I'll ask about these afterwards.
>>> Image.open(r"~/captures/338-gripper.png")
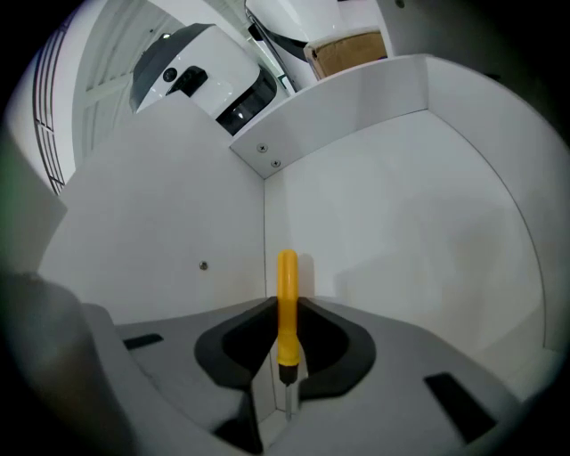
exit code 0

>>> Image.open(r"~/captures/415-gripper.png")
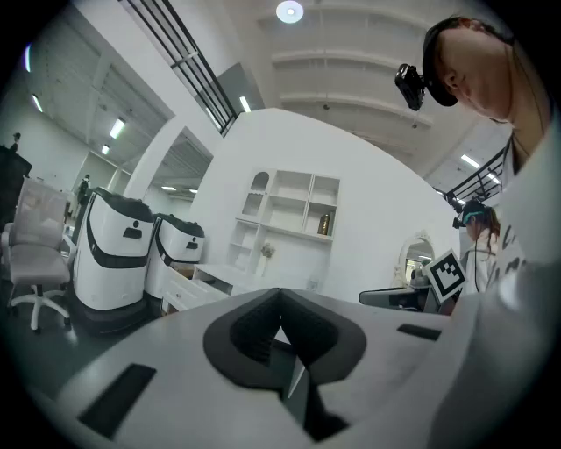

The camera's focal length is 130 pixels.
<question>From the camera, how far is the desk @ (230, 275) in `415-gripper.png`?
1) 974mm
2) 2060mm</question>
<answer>1</answer>
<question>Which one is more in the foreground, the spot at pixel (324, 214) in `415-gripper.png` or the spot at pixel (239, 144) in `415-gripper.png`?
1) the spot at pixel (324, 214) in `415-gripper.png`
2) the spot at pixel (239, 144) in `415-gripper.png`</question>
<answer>1</answer>
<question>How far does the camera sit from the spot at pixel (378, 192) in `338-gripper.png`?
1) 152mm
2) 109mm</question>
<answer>2</answer>
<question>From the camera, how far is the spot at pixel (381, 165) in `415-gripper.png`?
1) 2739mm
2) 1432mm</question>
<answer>2</answer>
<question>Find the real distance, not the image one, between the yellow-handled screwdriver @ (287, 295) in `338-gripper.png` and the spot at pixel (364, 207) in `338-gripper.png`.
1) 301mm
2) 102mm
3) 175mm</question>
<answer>2</answer>
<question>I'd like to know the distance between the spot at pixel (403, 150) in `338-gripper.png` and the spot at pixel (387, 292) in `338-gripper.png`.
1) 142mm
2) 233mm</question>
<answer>1</answer>
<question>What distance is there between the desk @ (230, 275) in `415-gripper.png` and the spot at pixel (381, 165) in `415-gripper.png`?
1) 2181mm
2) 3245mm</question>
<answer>1</answer>
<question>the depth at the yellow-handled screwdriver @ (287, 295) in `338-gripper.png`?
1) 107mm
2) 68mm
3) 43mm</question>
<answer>1</answer>
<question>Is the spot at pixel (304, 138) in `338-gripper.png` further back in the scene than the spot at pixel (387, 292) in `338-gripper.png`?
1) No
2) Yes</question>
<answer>2</answer>
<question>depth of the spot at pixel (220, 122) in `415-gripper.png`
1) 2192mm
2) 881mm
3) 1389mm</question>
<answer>1</answer>
